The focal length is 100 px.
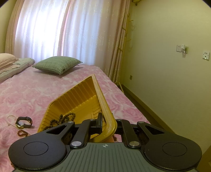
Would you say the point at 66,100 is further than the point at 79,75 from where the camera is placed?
No

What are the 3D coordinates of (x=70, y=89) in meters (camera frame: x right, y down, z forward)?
(-0.123, -0.006, 0.334)

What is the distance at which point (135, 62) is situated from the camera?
72.69 inches

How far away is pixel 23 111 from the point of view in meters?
0.300

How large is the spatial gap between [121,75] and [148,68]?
31.67 inches

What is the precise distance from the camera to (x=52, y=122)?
0.819 feet

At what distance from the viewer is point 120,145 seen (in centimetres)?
5.4

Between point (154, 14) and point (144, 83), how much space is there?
1247 millimetres

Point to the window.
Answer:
[52, 26]

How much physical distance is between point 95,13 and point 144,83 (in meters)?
1.643

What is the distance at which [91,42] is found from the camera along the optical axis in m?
1.747

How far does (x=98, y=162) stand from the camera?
4.0 cm

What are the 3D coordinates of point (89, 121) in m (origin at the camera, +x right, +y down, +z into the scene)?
(-0.015, 0.030, 0.093)

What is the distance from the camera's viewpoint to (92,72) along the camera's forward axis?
986mm

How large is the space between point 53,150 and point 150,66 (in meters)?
1.636

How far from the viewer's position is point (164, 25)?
3.289 feet

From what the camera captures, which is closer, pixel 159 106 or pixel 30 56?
pixel 159 106
